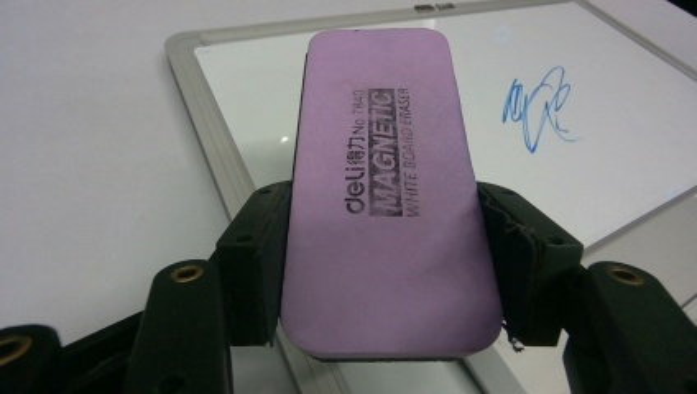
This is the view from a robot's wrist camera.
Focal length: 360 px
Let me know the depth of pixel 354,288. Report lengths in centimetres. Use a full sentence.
Seen from the camera, pixel 354,288 lies at a depth of 7.7 cm.

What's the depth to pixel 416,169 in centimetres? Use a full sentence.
From where the picture was taken, pixel 416,169 is about 9.1 cm away.

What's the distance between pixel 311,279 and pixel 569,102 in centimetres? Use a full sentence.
From pixel 311,279 to pixel 569,102 it is 29.0 cm.

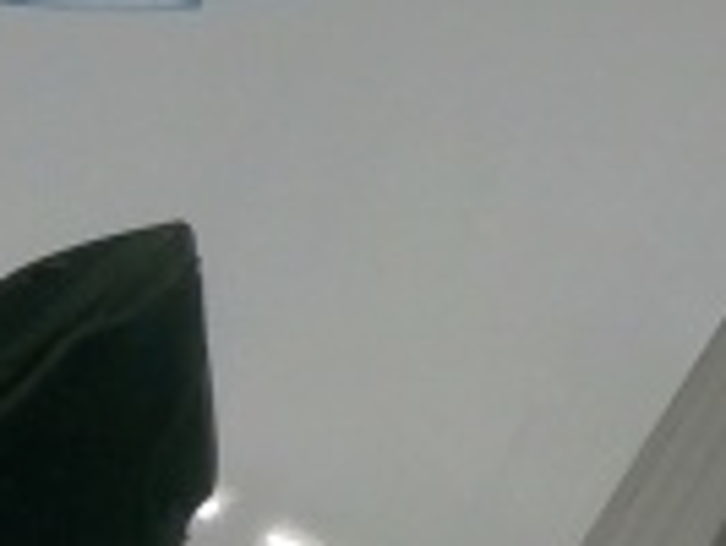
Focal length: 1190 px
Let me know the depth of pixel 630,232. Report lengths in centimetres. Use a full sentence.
Seen from the camera, pixel 630,232 lies at a depth of 22.0 cm.

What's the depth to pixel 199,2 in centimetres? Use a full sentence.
From where the picture was taken, pixel 199,2 is about 29.3 cm away.

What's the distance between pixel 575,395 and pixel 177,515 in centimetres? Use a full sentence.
From pixel 575,395 to pixel 177,515 it is 11.9 cm.

